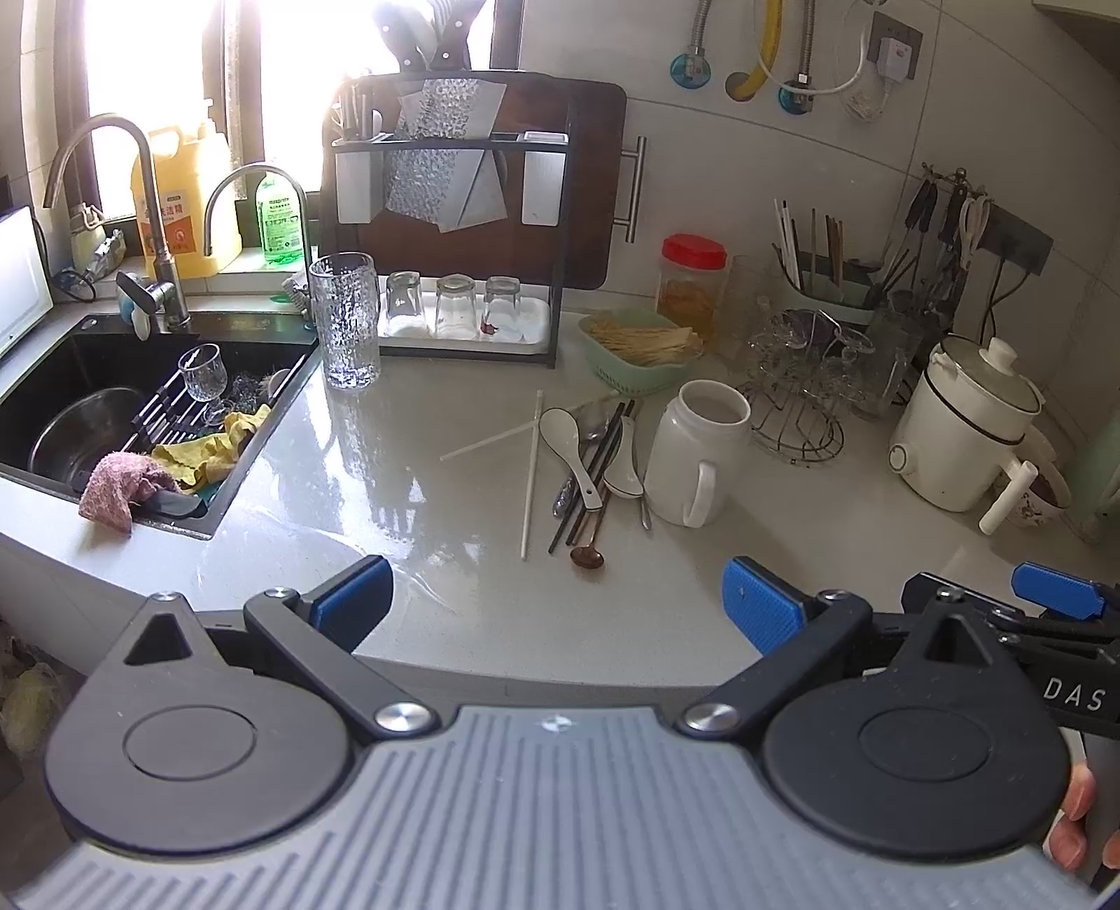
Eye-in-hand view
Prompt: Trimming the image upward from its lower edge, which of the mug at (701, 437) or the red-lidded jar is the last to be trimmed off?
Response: The red-lidded jar

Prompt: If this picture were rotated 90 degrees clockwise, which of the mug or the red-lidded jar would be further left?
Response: The mug

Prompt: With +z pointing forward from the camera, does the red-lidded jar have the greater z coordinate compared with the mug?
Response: Yes

